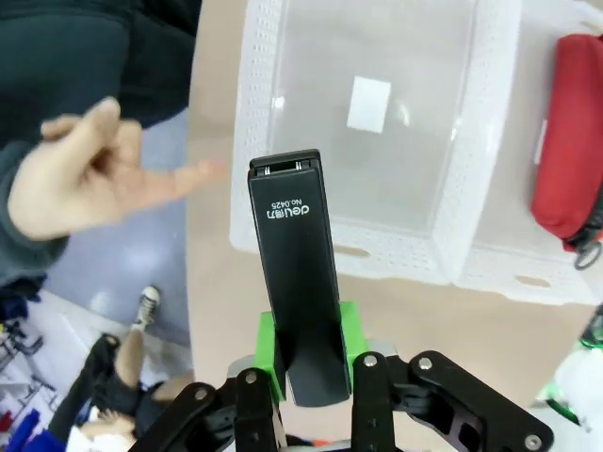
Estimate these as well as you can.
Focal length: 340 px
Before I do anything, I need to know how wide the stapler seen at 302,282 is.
27mm.
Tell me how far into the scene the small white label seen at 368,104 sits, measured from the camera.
314mm.
